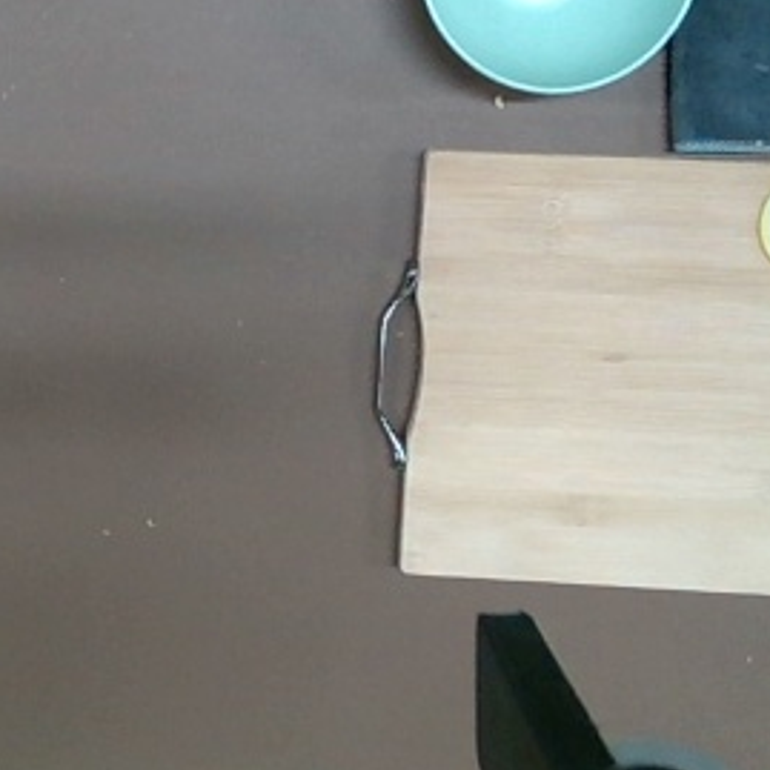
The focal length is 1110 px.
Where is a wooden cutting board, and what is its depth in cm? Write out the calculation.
Position in the image: (636, 410)
Opposite edges: (715, 591), (740, 160)
Apparent size = sqrt((740 - 715)^2 + (591 - 160)^2) = 432 px
Actual size ≈ 23.8 cm
Distance from the camera = focal length * actual size / apparent size = 1110 * 23.8 / 432 = 61.2 cm
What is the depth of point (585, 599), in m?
0.619
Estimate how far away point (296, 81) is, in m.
0.591
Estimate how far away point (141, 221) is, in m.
0.608
